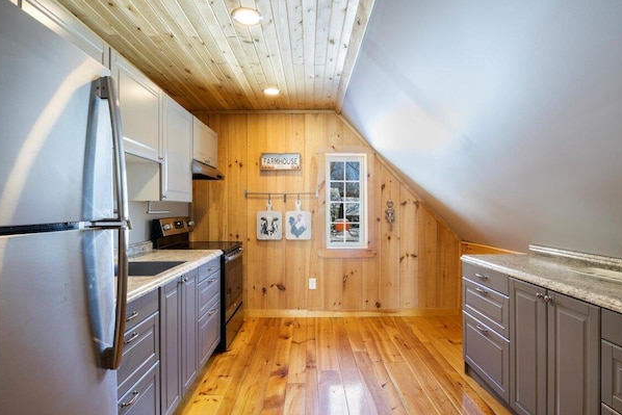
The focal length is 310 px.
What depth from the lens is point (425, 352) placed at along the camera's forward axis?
2.69m

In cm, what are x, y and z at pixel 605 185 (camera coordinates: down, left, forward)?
(-10, -132, 136)

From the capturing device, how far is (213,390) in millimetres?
2155

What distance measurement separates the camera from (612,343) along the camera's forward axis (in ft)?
3.84

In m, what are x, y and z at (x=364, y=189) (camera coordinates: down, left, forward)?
(-0.20, -0.63, 3.63)

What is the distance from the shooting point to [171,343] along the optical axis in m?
1.76

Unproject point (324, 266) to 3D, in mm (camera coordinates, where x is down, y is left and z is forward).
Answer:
(686, -153, 3576)

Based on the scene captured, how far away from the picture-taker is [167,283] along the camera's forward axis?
1720 mm

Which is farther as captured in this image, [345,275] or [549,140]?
[345,275]

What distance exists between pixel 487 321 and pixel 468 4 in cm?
184

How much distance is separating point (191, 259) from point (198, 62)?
1479 millimetres

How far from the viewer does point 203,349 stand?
7.47 feet

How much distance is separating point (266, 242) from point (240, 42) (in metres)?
2.12

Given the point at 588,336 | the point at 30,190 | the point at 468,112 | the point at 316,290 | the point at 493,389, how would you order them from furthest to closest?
the point at 316,290 → the point at 493,389 → the point at 468,112 → the point at 588,336 → the point at 30,190

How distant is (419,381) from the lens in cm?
223

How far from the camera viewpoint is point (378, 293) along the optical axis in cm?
358

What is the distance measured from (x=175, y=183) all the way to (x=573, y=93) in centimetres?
245

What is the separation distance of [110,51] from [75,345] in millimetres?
1503

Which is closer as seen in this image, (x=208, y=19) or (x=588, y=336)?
(x=588, y=336)

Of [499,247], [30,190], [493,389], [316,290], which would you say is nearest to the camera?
[30,190]

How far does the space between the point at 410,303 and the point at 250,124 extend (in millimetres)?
2778

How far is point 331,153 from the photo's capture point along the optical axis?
141 inches

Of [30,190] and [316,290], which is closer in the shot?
[30,190]
